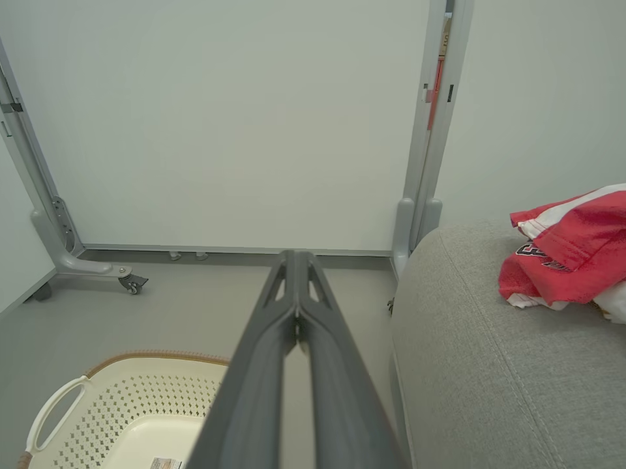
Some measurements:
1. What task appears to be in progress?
Possibly collecting laundry into a basket.
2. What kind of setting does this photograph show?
It shows an indoor area with a plain grey floor, enclosed by white panels.
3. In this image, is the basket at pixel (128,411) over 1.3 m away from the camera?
no
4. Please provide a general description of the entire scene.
The view looks past a dark gripper toward large white panels in metal frames, at least one of which stands on casters. A cream perforated basket with a tan rim rests on the floor at the lower left. On the right, red and white fabric lies on a grey upholstered piece of furniture.
